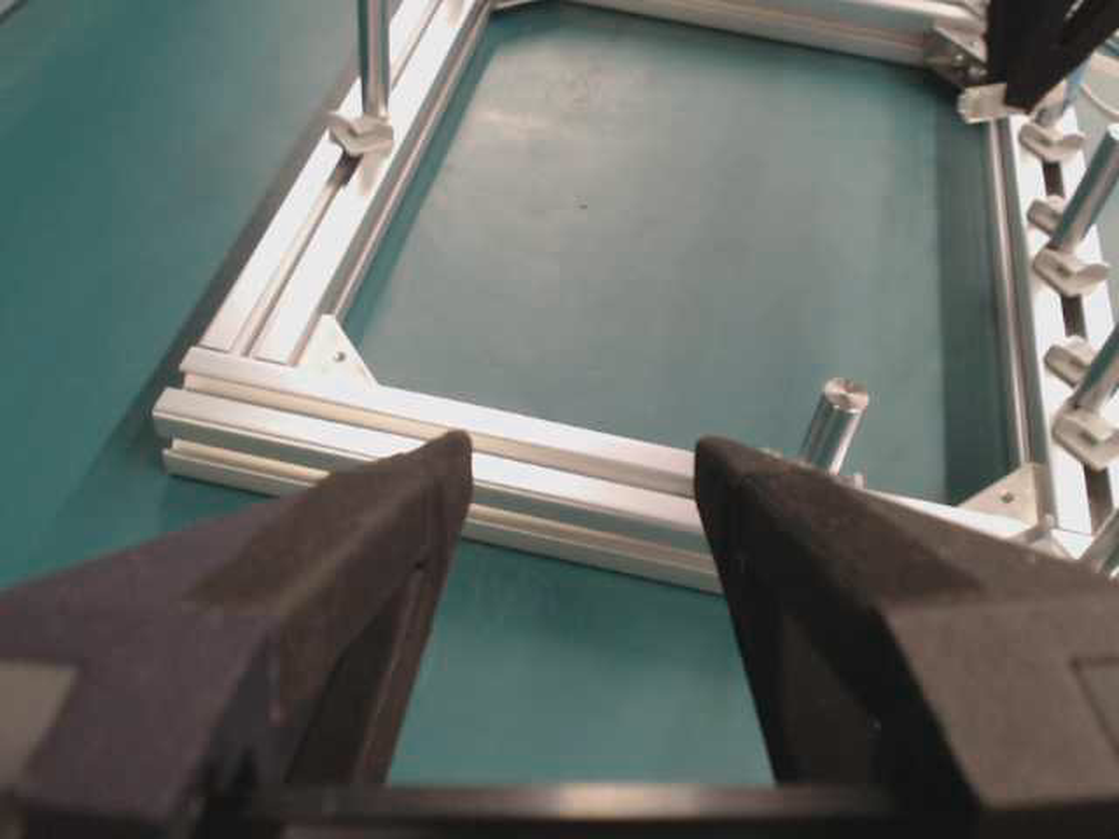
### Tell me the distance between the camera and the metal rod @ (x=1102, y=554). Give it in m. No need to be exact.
In this image, the depth of the metal rod @ (x=1102, y=554) is roughly 0.32 meters.

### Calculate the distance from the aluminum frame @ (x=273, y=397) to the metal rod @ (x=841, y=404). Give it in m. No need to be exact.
Measured point to point, the aluminum frame @ (x=273, y=397) and the metal rod @ (x=841, y=404) are 0.17 meters apart.

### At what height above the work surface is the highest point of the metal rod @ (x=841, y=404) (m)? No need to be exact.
Measured up from the work surface, the highest point of the metal rod @ (x=841, y=404) is at 0.08 meters.

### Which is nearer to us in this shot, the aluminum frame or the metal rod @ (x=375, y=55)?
Of the aluminum frame and the metal rod @ (x=375, y=55), the camera is closer to the aluminum frame.

